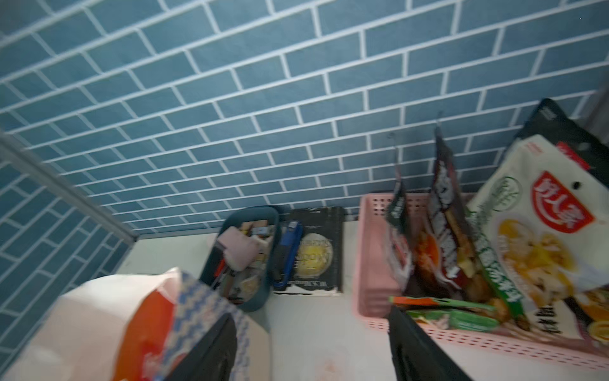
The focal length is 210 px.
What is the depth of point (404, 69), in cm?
34.0
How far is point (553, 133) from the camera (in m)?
0.276
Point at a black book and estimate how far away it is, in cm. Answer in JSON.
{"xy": [316, 250], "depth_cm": 51.3}
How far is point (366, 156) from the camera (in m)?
0.463
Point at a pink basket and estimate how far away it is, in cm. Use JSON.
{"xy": [372, 247], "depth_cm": 49.8}
